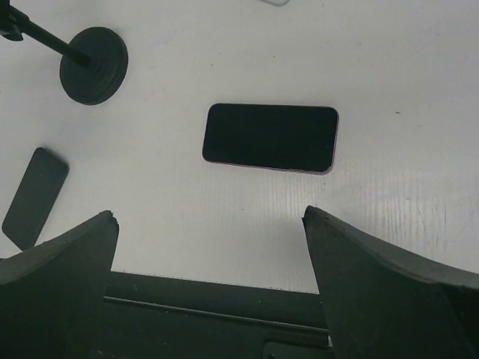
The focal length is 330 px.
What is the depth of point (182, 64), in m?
0.412
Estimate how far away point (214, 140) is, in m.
0.378
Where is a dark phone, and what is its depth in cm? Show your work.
Position in the image: (44, 176)
Edges: (14, 242), (54, 155)
Size in the image = sqrt((54 - 14)**2 + (242 - 155)**2) = 96 px
Real size ~ 14.6 cm
Distance from the camera = focal length * real size / size in the image = 330 * 14.6 / 96 = 50.2 cm
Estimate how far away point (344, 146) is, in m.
0.331
